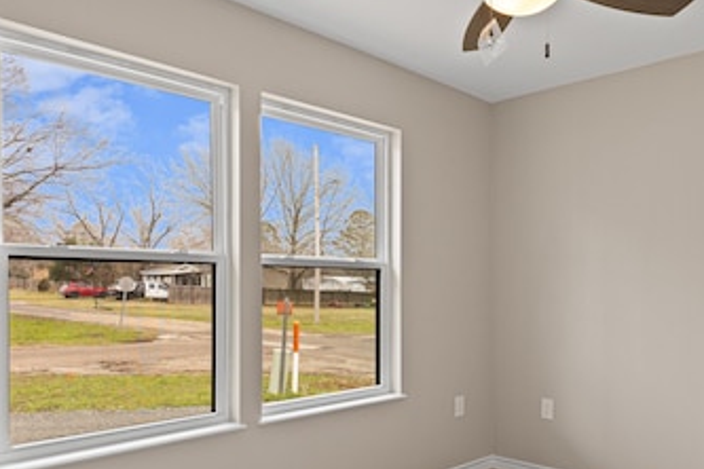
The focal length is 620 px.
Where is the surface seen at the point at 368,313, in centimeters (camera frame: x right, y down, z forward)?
(12, 47, 369)

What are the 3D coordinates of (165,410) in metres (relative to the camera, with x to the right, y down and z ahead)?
(-0.79, 0.78, 2.84)

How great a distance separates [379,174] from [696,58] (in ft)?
6.18

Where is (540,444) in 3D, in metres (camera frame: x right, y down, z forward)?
(1.24, 1.38, 3.85)

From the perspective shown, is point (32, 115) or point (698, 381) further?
point (698, 381)

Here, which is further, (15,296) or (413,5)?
(413,5)

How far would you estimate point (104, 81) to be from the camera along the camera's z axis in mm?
2784

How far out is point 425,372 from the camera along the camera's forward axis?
3.77 metres

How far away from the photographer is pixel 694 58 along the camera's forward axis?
10.8 ft

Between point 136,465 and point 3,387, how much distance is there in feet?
1.85

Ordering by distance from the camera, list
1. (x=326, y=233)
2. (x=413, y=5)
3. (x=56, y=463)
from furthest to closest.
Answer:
(x=326, y=233) → (x=413, y=5) → (x=56, y=463)

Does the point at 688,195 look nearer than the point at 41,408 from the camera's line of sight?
No

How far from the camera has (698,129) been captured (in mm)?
3230

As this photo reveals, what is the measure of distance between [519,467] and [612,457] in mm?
694

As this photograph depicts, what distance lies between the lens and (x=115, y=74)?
110 inches

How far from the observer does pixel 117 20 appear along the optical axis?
2.74 m

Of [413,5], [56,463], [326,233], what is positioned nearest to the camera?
[56,463]

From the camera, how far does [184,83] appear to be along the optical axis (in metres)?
2.97

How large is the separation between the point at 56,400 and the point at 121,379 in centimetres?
26

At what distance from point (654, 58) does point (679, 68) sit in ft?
0.50

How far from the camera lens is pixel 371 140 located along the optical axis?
376cm

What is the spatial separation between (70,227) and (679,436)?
10.3ft

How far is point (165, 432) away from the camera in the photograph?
279cm
